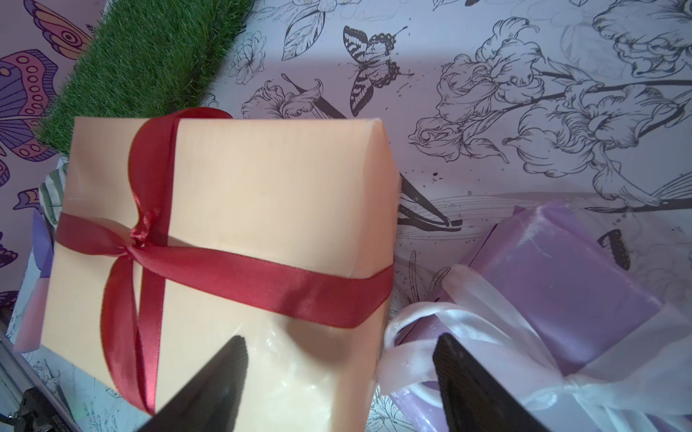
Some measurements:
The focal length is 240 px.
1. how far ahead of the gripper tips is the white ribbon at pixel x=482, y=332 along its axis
Around 23 mm forward.
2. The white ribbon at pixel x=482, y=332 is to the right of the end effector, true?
yes
